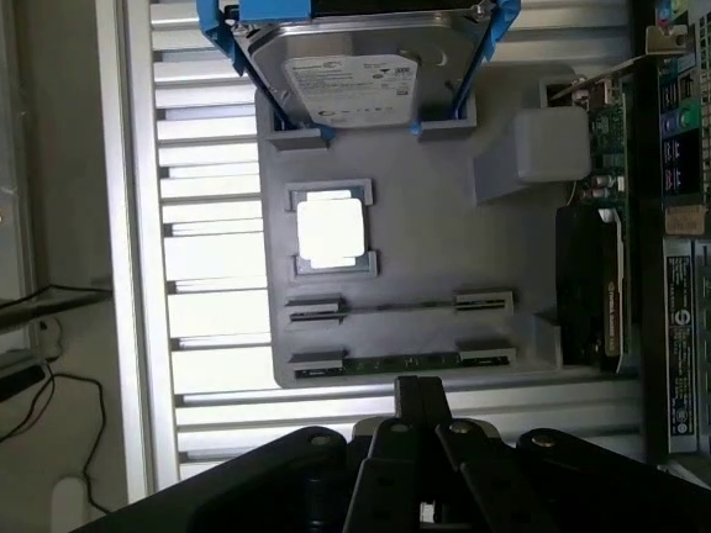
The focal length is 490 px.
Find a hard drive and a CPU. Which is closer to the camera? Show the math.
Hard drive: at (365, 70), depth ≈ 22.2 cm
CPU: at (333, 228), depth ≈ 31.3 cm
Depths: 22.2 < 31.3
Closer: hard drive
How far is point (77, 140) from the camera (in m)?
1.143
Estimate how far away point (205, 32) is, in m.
0.177
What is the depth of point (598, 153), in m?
0.269
